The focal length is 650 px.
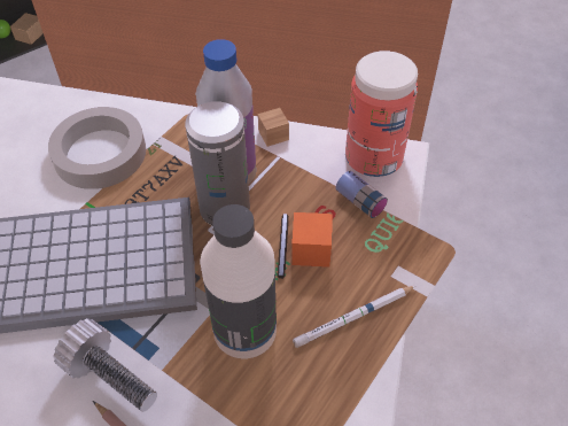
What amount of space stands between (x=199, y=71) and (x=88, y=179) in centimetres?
56.3

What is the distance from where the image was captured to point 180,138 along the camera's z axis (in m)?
0.755

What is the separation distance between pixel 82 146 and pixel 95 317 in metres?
0.236

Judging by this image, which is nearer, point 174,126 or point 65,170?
point 65,170

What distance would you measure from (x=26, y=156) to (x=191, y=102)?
57.1 centimetres

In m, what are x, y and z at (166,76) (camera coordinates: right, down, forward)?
(-0.224, -0.261, 1.237)

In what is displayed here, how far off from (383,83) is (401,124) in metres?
0.053

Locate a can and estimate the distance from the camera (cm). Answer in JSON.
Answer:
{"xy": [218, 156], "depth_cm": 58.6}

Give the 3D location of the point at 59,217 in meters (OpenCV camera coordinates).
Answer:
(-0.231, 0.005, 0.664)

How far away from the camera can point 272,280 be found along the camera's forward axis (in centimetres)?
52.0

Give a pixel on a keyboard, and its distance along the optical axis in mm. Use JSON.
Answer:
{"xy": [40, 271], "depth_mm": 624}

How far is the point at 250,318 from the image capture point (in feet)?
1.745

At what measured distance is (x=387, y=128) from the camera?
0.652 m

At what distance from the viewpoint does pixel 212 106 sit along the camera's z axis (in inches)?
23.38

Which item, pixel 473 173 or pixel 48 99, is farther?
pixel 473 173

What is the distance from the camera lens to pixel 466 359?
1.566m

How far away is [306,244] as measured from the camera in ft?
2.027

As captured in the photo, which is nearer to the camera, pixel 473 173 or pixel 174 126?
pixel 174 126

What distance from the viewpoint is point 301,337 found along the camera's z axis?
591mm

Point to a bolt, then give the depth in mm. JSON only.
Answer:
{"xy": [92, 355], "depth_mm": 555}
